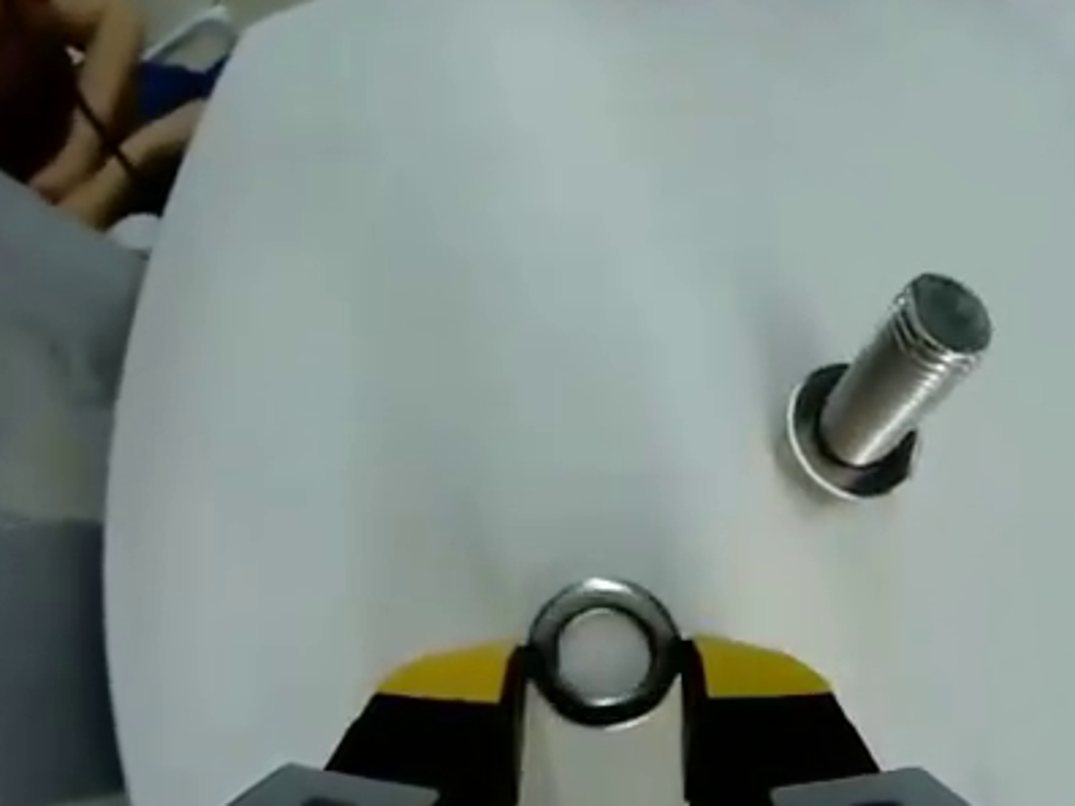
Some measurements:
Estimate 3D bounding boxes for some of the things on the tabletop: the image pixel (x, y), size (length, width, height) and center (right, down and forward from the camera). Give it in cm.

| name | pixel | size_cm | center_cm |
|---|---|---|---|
| silver metal bolt | [851, 427] | [3.3, 2.4, 6.7] | [7.0, 0.1, 10.8] |

